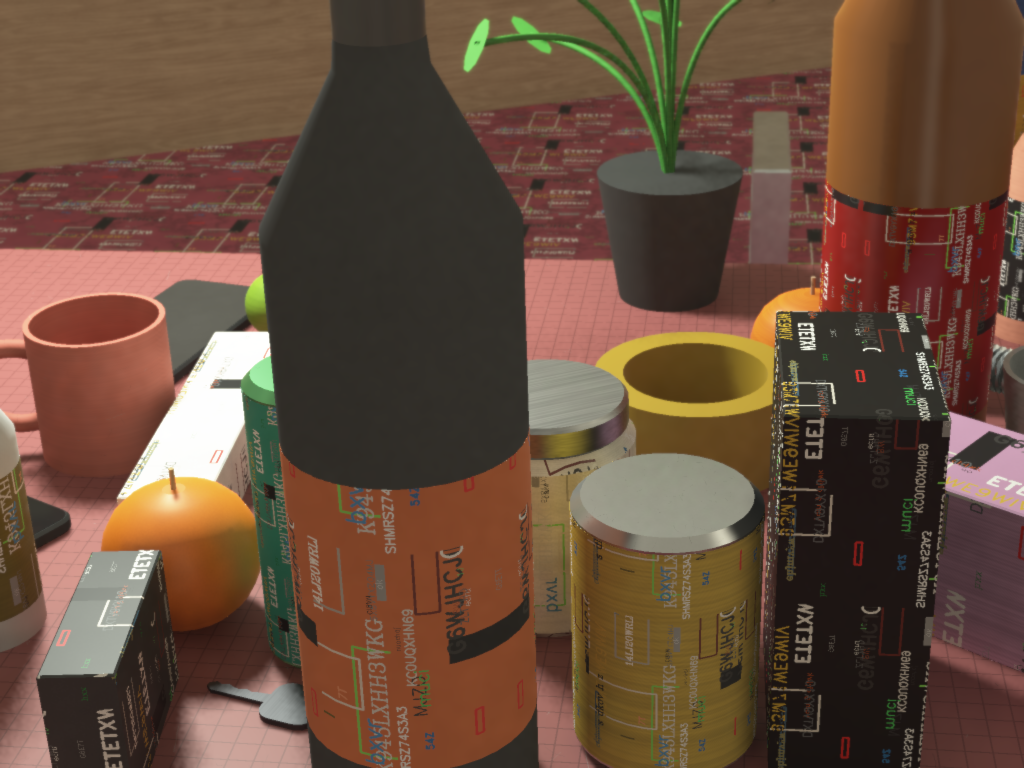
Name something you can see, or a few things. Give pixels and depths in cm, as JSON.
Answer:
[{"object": "key", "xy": [273, 704], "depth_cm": 70.1}]

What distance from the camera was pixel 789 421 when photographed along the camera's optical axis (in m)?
0.59

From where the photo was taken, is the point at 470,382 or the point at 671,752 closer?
the point at 470,382

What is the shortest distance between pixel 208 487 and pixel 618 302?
416 mm

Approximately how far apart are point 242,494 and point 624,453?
24.1 centimetres

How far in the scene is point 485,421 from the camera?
1.813ft

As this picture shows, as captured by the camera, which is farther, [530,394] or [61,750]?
[530,394]

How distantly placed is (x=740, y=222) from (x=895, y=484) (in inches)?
107.84

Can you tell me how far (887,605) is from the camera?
2.023ft

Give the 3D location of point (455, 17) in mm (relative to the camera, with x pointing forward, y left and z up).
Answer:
(3944, 133, 864)

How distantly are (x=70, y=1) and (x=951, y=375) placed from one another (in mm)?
3160

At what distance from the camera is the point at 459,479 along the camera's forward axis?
1.819 feet

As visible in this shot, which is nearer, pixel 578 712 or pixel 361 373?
pixel 361 373

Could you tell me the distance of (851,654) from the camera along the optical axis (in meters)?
0.63

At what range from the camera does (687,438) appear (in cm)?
83.7

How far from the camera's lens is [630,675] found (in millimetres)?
630

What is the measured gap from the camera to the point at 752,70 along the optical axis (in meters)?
4.27

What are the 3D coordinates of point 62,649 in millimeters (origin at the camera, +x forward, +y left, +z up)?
(632, 170, -100)
